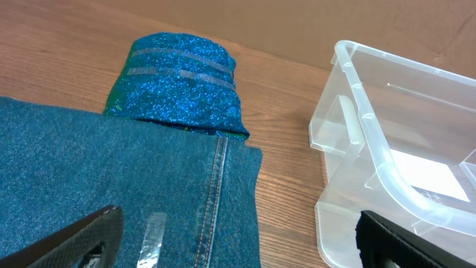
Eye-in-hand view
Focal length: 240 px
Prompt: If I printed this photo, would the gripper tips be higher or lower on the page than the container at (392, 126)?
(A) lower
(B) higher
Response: (A)

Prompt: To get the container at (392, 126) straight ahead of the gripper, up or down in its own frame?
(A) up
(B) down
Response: (B)

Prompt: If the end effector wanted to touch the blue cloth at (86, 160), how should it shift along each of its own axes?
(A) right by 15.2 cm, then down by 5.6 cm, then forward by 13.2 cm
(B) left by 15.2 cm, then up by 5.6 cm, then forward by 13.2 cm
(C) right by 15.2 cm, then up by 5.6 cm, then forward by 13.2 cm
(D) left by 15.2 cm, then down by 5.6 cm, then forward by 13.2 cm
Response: (D)

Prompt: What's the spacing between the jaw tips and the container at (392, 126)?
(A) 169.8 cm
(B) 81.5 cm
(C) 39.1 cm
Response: (C)

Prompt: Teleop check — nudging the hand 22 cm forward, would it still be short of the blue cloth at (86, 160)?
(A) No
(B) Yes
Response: (A)

